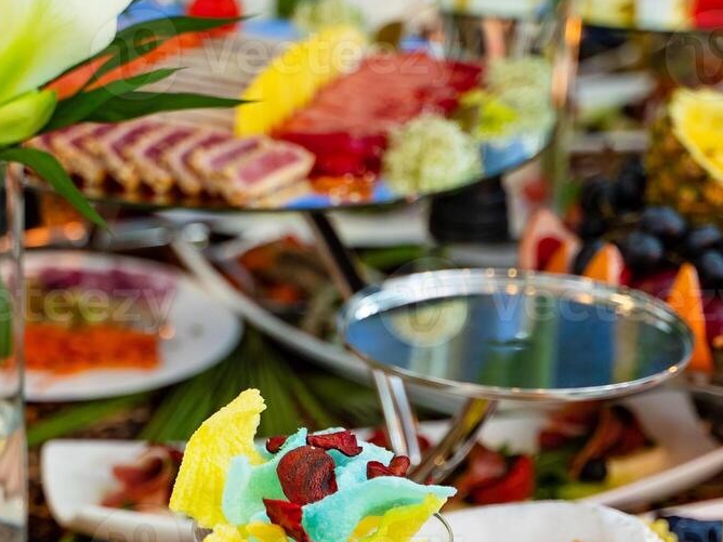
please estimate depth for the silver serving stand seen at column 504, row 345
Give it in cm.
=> 137.3 cm
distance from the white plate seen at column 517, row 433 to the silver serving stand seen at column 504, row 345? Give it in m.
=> 0.164 m
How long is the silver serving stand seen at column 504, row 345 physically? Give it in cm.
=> 18.7 cm
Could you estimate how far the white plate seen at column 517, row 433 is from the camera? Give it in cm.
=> 152.6 cm
